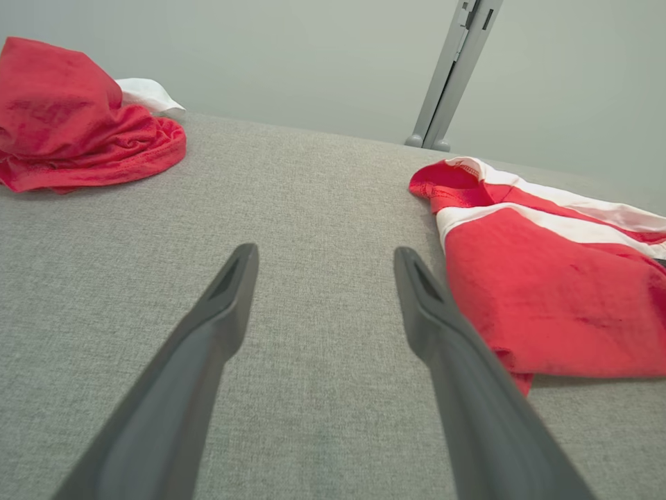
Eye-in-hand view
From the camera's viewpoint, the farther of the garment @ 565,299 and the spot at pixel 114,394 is the garment @ 565,299.
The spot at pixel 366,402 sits 18.0 cm from the camera.
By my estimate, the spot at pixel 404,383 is 19.0 cm from the camera.
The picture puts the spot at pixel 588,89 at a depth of 69.7 cm.
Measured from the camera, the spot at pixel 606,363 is 19.6 cm away.
